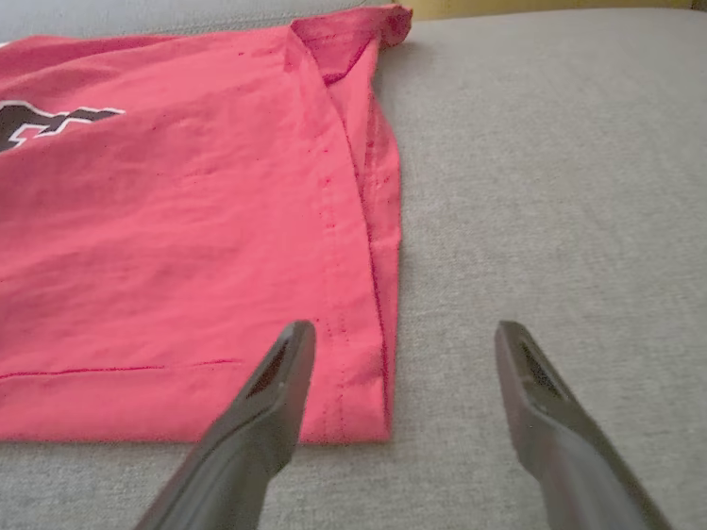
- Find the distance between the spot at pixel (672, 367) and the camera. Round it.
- 14 cm
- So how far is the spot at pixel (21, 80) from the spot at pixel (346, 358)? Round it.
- 27 cm
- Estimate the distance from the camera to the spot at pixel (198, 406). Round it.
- 14 cm
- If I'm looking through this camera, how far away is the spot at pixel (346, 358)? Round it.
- 15 cm
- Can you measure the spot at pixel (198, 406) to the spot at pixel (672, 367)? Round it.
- 15 cm
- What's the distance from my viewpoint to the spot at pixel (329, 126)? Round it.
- 23 cm
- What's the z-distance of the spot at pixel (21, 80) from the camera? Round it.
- 28 cm
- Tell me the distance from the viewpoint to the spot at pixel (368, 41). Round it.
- 28 cm
